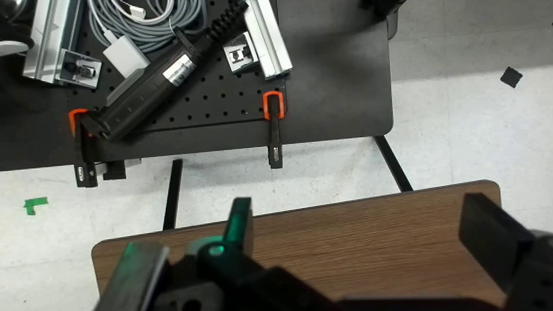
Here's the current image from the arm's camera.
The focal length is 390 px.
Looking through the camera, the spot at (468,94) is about 124cm away.
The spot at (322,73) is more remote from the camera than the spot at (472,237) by 41cm.
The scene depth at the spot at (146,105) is 52cm.
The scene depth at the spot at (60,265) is 132cm.
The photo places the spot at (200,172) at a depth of 128cm.
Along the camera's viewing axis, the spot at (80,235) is 131cm out.
